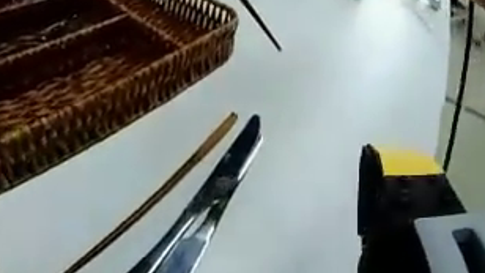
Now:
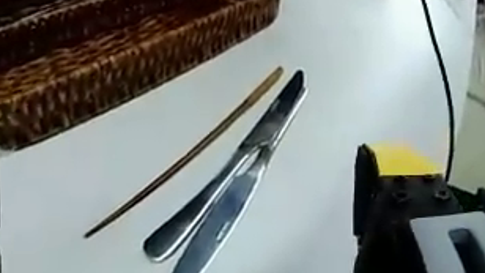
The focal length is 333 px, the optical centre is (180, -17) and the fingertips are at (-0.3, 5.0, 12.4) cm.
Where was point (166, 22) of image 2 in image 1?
[111, 68]
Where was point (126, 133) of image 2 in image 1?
[67, 194]
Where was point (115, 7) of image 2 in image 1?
[57, 54]
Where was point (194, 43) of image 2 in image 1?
[137, 93]
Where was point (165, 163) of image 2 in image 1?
[108, 227]
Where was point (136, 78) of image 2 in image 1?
[74, 135]
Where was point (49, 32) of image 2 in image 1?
out of view
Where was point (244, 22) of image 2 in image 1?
[194, 65]
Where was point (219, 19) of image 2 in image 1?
[163, 67]
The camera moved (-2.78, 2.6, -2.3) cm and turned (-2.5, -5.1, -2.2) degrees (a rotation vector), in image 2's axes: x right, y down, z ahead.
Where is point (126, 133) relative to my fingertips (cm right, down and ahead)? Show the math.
Same point in image 1: (67, 194)
Lens distortion: too large to triangulate
Estimated depth ≈ 22.9 cm
Right of the camera ≈ -4.0 cm
Down from the camera ≈ 11.1 cm
Offset = (right, down, depth) − fingertips = (-4.0, 11.1, 22.9) − (-0.3, 5.0, 12.4) = (-3.7, 6.1, 10.5) cm
Is that point where the fingertips would close? no
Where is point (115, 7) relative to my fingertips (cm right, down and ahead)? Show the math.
Same point in image 1: (57, 54)
Lens distortion: too large to triangulate
Estimated depth ≈ 32.1 cm
Right of the camera = (x − centre x) × depth / focal length = (115 − 180) × 32.1 / 333 = -6.3 cm
Down from the camera = (y − centre y) × depth / focal length = (7 − (-17)) × 32.1 / 333 = 2.3 cm
Offset = (right, down, depth) − fingertips = (-6.3, 2.3, 32.1) − (-0.3, 5.0, 12.4) = (-6.0, -2.7, 19.7) cm
Is that point where the fingertips would close? no
